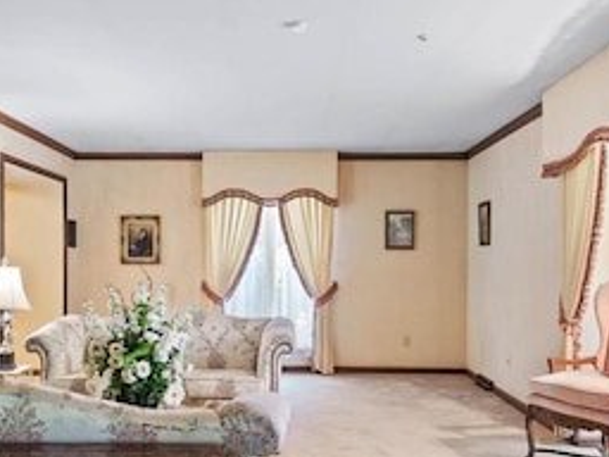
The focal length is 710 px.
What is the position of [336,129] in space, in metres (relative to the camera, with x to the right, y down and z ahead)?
(0.29, -0.94, 6.97)

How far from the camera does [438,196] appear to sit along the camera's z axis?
848 centimetres

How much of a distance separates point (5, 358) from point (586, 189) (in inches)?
164

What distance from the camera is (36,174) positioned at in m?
7.16

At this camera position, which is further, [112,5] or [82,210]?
[82,210]

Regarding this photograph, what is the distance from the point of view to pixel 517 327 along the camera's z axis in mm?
6457

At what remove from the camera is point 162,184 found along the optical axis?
8401 mm

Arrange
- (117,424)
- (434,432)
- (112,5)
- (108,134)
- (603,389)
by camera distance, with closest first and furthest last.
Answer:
(117,424), (112,5), (603,389), (434,432), (108,134)

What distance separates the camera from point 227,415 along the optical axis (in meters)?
2.03

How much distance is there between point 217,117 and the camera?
20.8 ft

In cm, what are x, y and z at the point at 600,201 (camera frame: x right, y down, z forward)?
(192, -17, 482)

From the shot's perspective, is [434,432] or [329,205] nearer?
[434,432]

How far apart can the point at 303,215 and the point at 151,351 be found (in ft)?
17.3

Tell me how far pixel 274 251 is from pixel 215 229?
0.76 metres

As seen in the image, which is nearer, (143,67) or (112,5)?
(112,5)

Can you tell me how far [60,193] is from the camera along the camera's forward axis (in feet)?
25.8

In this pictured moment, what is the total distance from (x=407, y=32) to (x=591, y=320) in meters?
2.59

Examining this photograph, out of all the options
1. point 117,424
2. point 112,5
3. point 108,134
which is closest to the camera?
point 117,424

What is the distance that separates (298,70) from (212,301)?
392 cm

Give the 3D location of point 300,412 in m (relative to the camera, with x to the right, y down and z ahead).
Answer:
(-0.05, 1.59, 6.08)

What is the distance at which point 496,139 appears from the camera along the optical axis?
727 centimetres

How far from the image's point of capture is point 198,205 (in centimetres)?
839

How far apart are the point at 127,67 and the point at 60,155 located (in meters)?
3.51
